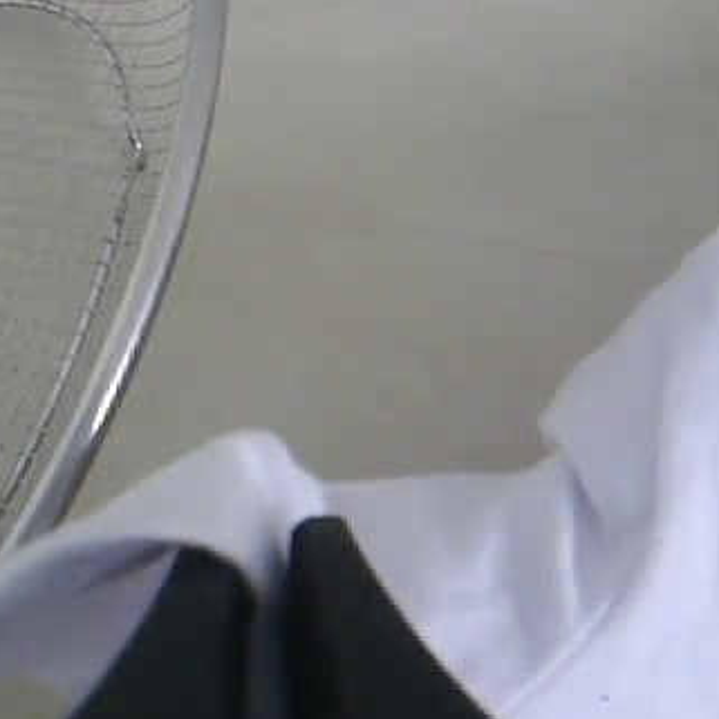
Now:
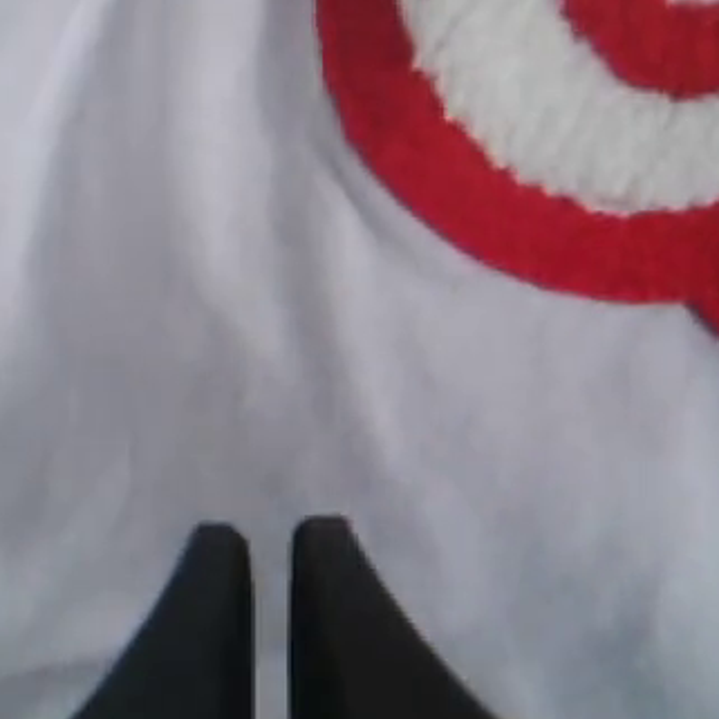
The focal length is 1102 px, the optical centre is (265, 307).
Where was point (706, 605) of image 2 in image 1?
out of view
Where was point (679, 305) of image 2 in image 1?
out of view
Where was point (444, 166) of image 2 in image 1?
out of view
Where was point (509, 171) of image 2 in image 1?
out of view
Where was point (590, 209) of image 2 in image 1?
out of view
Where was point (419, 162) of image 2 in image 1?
out of view
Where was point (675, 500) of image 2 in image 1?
out of view
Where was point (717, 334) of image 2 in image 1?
out of view
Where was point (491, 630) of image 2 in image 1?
out of view
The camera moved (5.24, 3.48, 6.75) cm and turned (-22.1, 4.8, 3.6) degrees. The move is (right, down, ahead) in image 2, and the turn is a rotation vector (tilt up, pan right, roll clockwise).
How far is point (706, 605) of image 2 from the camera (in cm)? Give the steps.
Match in image 1: out of view, so can't triangulate
Estimated depth ≈ 13.5 cm
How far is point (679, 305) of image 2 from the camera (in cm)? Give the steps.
Match in image 1: out of view, so can't triangulate
Estimated depth ≈ 13.5 cm
